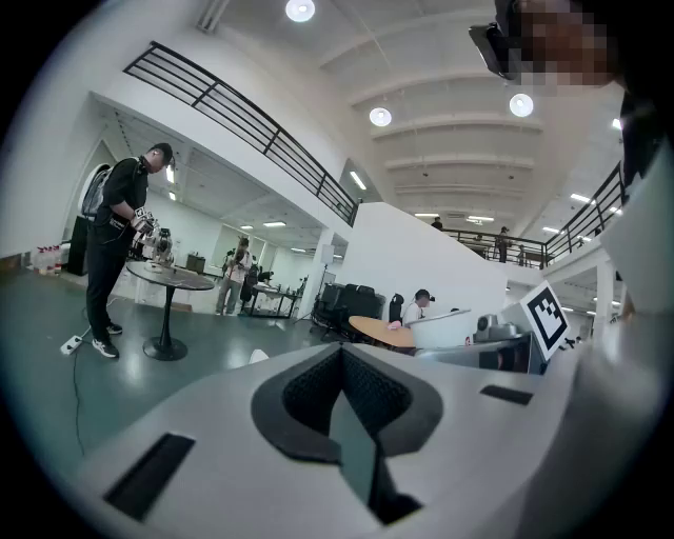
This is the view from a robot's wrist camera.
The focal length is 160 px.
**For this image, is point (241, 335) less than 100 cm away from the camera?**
nope

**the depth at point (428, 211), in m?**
6.761 m

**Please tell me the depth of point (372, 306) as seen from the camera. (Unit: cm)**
278.5 cm

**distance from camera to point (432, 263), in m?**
3.072 m

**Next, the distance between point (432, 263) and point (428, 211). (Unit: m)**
5.107 m

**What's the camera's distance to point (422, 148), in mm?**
4160 mm

